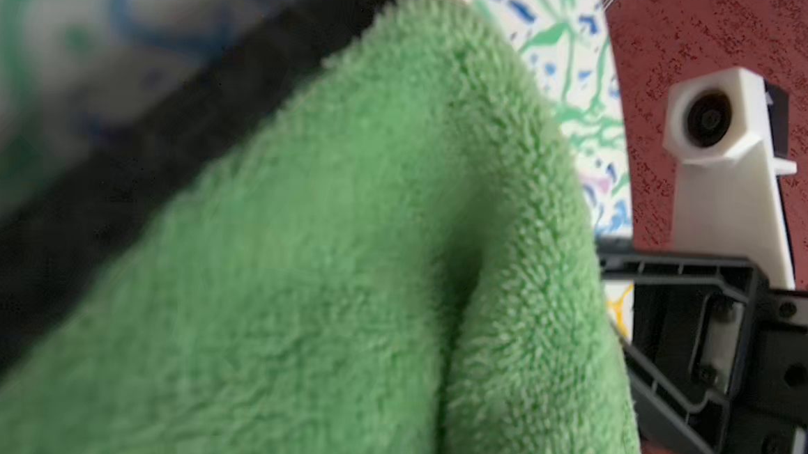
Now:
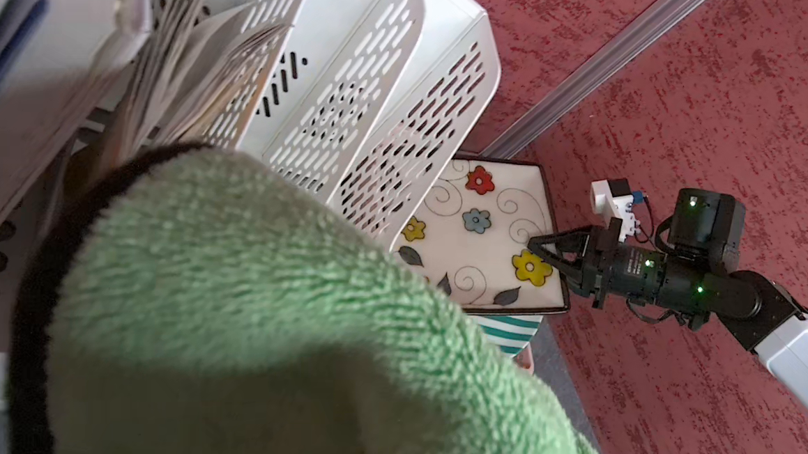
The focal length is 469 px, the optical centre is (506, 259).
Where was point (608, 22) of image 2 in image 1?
hidden
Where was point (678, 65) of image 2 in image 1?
hidden
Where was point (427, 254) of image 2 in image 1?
hidden
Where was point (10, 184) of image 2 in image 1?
out of view
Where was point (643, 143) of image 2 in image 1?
hidden
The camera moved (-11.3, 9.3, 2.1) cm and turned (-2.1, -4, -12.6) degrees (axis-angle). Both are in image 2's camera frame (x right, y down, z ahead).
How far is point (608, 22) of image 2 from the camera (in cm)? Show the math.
Same point in image 1: hidden, so can't triangulate
Estimated depth ≈ 69.4 cm
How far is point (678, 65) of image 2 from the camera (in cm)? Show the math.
Same point in image 1: hidden, so can't triangulate
Estimated depth ≈ 71.6 cm
